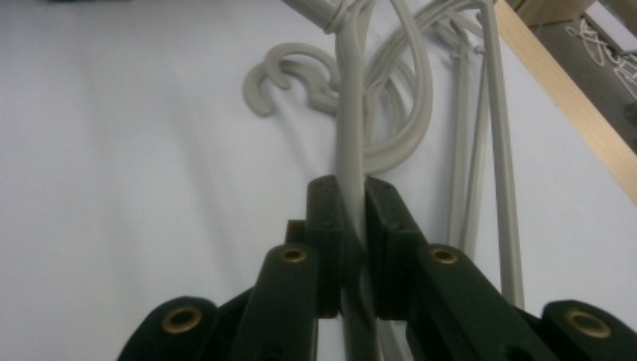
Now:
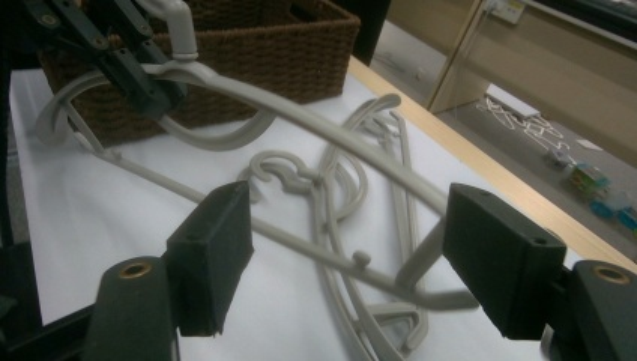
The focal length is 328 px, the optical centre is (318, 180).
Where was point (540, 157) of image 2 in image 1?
[622, 106]
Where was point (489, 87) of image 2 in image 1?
[591, 6]
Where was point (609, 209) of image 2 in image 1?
out of view
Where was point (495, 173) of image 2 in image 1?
[594, 127]
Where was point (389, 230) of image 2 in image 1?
[439, 186]
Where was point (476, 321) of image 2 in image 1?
hidden
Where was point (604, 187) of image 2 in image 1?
out of view
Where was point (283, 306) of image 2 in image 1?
hidden
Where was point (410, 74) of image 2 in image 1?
out of view
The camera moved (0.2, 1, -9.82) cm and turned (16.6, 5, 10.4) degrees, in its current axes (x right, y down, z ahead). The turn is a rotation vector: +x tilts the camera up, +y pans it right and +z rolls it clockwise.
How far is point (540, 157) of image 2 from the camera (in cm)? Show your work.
Same point in image 1: (622, 106)
Lens distortion: small
With the camera's turn undone = (622, 106) rotated by (-16.6, -5, -10.4) degrees = (554, 158)
Shift in x = 554 − 540 = 14 px
Pixels from centre = 554 − 318 = 236 px
Depth = (focal length × move right − pixels from centre × move ahead) ÷ shift = (328 × 0.2 − 236 × (-9.82)) ÷ 14 = (65.6 − (-2317.52)) ÷ 14 = 2383.12 ÷ 14 = 170.2 cm
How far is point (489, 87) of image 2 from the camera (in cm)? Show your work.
Same point in image 1: (591, 6)
Lens distortion: small
With the camera's turn undone = (591, 6) rotated by (-16.6, -5, -10.4) degrees = (498, 85)
Shift in x = 498 − 489 = 9 px, too small to triangulate
Depth by eye ≈ 206.5 cm
